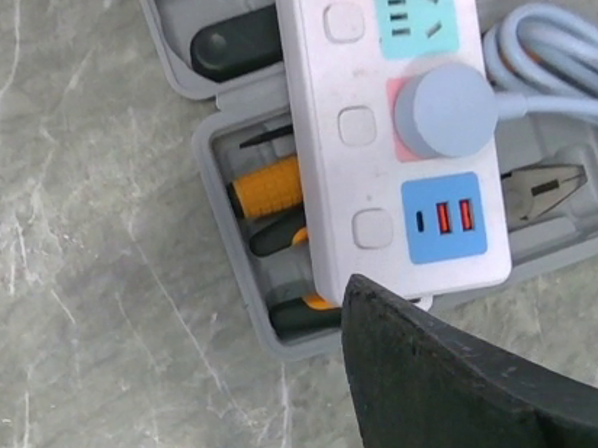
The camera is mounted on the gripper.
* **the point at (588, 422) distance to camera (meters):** 0.07
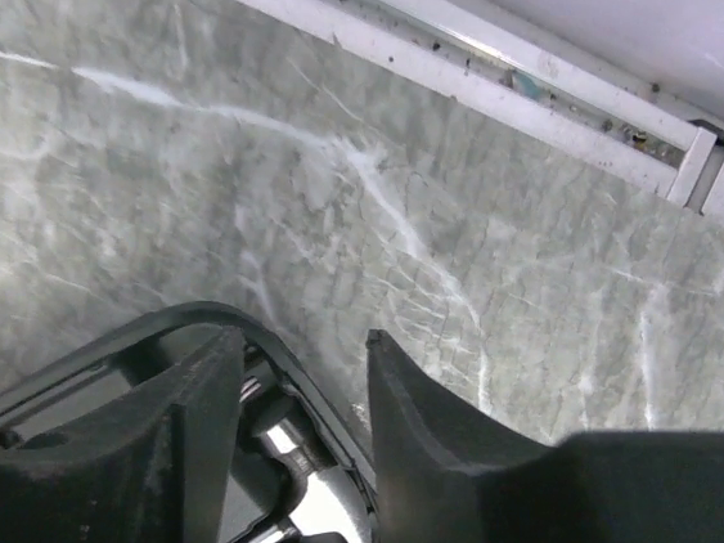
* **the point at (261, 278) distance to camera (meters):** 0.19
